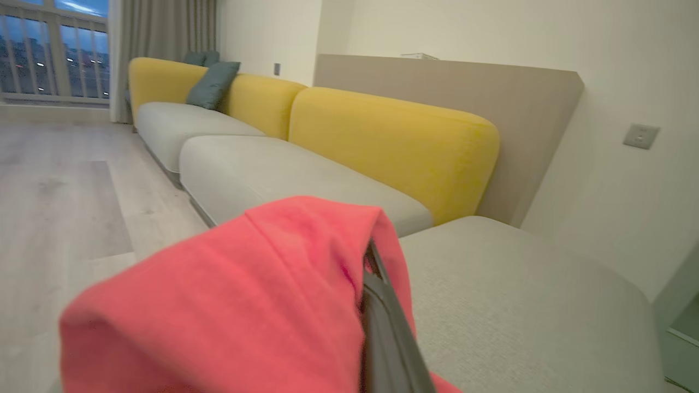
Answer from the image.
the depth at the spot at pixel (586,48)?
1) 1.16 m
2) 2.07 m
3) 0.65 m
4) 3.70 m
1
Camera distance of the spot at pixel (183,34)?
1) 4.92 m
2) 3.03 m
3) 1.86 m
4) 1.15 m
2
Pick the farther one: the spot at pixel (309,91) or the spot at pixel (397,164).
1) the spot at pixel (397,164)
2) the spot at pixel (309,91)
2
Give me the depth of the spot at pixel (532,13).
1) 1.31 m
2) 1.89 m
1
